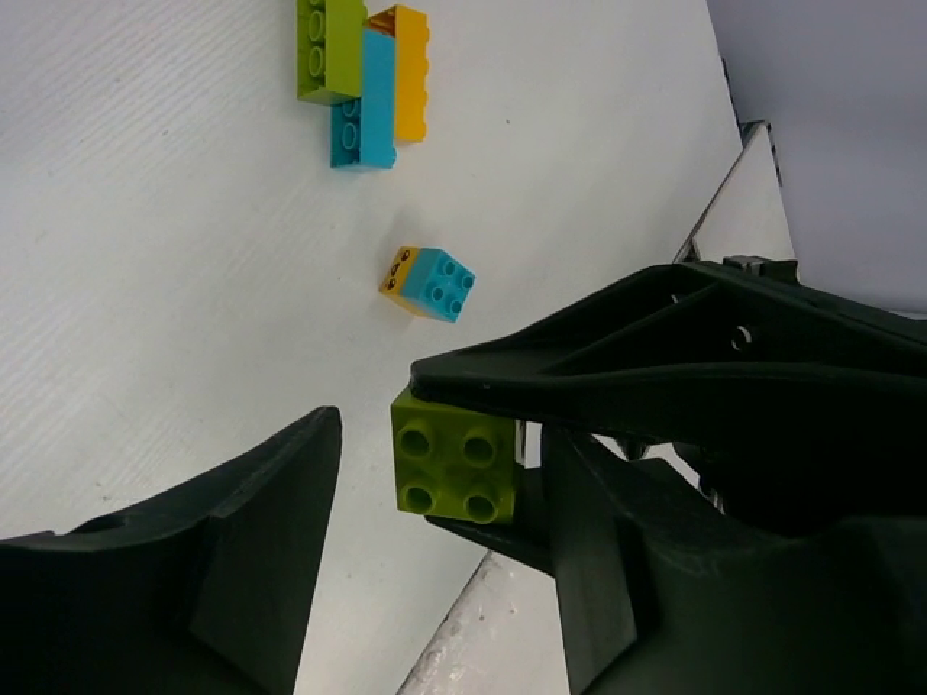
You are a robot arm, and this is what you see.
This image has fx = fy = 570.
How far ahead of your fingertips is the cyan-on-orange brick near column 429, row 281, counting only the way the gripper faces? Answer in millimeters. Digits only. 147
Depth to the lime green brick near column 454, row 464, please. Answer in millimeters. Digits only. 138
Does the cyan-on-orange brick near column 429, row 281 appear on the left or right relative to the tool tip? left
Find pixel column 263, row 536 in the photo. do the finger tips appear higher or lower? higher
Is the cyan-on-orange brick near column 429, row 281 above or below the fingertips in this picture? above
